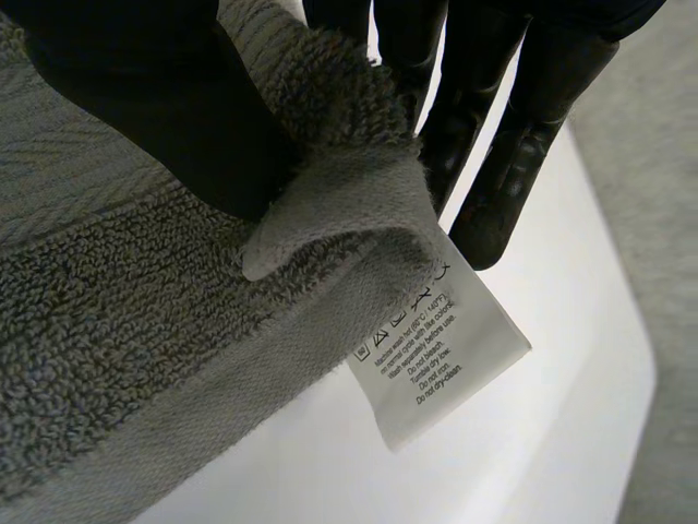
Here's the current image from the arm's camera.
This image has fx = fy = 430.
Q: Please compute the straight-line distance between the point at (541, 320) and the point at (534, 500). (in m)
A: around 0.141 m
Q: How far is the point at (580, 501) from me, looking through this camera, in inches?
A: around 13.9 in
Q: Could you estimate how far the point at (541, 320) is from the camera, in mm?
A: around 372 mm
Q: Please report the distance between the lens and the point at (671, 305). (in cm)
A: around 54.0 cm
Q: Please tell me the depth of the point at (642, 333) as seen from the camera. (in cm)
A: around 55.9 cm
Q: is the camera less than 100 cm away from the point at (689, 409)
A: yes
